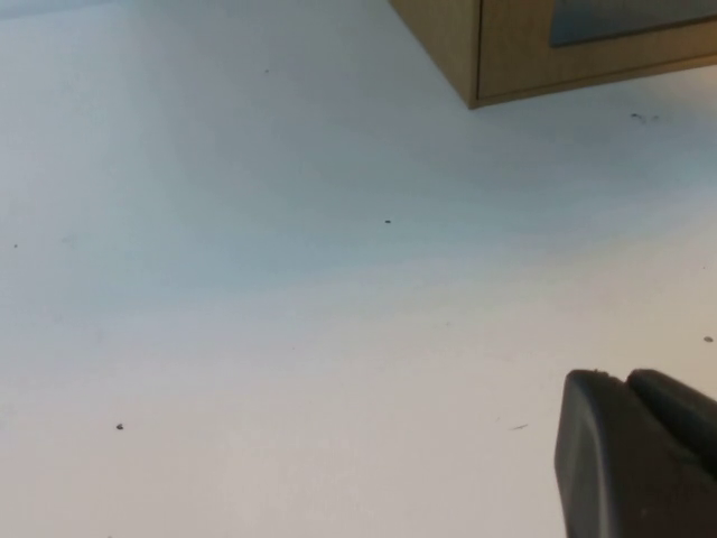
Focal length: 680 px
[request] So how far away from us is the point at [141, 445] in this picture? Give it in m. A rough figure will do.
[reply] 0.24 m
[request] Tell me how far into the scene the point at [553, 393] sits, measured from the camera. Give it in m. A rough figure will do.
[reply] 0.24 m
[request] Which is the more distant of the point at [592, 460] and the point at [466, 473]?
[reply] the point at [466, 473]
[request] Is the point at [588, 328] more remote from the camera than the point at [482, 68]?
[reply] no
[request] distance the point at [466, 473] and the point at [553, 393]
Give it in m. A rough figure will do.
[reply] 0.04 m
[request] What distance separates the point at [270, 504] from the camera? Give it in m. A rough figure will do.
[reply] 0.21 m
[request] What's the 3D distance the point at [270, 504] to the point at [592, 460]? Give it in m. A rough figure will do.
[reply] 0.14 m
[request] Straight-line distance, the point at [482, 68] to the point at [141, 445]? Give it in m. A rough figure will do.
[reply] 0.24 m
